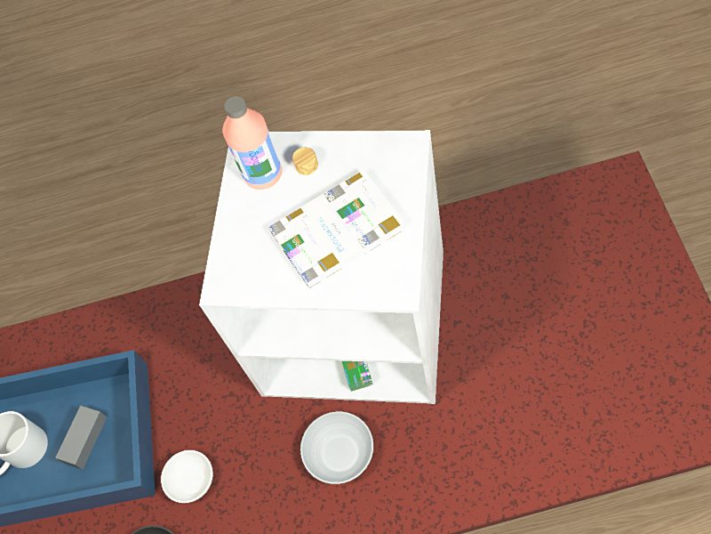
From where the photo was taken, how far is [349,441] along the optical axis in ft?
5.43

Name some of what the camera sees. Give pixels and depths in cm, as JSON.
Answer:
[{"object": "book", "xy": [337, 229], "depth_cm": 136.7}, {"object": "bowl", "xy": [187, 476], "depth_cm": 166.7}]

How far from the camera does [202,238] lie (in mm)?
2976

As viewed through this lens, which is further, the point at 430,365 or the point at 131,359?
the point at 131,359

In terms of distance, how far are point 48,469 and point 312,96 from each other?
5.941 feet

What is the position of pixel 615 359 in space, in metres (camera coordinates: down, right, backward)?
(0.167, 0.472, -1.663)

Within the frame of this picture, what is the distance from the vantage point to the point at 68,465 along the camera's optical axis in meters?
1.71

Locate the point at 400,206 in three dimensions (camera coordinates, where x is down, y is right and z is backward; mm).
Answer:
(-91, 68, -1393)

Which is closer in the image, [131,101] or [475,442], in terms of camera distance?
[475,442]

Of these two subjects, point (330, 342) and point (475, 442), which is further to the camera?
point (475, 442)

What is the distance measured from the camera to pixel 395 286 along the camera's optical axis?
4.372 ft

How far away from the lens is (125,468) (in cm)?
169.2

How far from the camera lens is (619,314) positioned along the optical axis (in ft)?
5.58

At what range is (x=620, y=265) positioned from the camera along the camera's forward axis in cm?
174.5

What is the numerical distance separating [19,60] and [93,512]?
7.561 feet

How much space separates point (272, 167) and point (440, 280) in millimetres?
478

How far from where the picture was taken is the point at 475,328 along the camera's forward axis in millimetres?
1727

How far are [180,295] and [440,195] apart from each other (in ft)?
4.21
